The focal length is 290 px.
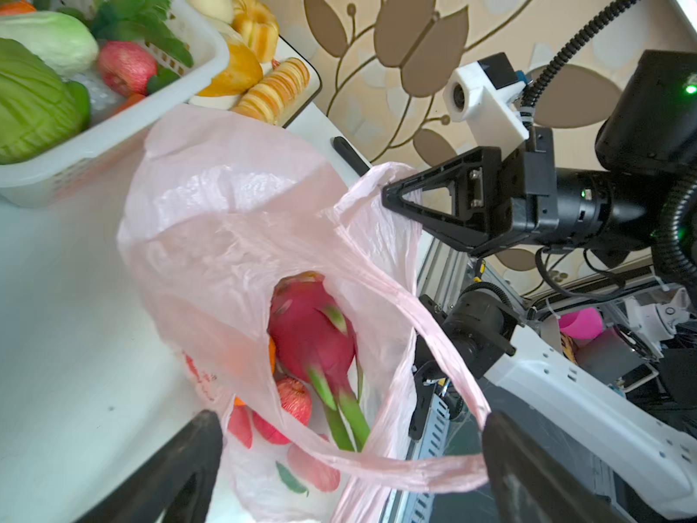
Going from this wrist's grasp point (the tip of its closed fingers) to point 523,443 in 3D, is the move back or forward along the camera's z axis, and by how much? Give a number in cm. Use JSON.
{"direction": "back", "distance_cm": 1.9}

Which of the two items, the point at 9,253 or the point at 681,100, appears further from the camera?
the point at 9,253

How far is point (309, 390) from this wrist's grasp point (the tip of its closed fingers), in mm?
208

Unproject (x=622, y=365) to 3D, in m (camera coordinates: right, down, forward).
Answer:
(0.572, 0.203, 0.597)

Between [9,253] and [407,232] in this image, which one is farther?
[9,253]

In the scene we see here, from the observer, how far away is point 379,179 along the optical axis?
0.220 meters

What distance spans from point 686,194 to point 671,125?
1.55 inches

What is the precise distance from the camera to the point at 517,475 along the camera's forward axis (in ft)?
0.244

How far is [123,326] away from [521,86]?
0.386 m

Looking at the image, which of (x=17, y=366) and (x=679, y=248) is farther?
(x=17, y=366)

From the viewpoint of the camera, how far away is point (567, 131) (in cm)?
44.9

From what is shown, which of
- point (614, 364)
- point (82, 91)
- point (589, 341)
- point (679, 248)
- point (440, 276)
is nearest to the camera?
point (679, 248)

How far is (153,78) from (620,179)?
1.441 ft

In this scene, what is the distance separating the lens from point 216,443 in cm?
9.3

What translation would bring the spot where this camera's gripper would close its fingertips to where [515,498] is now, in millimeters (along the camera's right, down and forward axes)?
(44, 9, -17)

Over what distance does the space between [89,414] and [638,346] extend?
2.926 ft

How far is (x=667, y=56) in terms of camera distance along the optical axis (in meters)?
0.156

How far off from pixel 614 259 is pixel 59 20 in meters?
0.519

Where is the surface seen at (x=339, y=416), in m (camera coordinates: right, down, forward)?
(-0.008, 0.133, 0.268)

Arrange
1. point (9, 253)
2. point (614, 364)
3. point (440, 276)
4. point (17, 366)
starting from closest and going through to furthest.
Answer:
point (17, 366)
point (9, 253)
point (440, 276)
point (614, 364)

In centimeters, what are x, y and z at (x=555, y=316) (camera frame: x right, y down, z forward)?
(45.0, 11.1, 62.3)

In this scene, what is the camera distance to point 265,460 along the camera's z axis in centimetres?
28.2

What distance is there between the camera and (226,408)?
0.734ft

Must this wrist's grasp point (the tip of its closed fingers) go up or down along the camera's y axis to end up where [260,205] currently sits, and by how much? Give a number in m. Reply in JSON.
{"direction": "up", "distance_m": 0.091}

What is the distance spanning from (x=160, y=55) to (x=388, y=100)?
36.3cm

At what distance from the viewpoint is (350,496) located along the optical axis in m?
0.155

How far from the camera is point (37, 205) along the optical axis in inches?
10.30
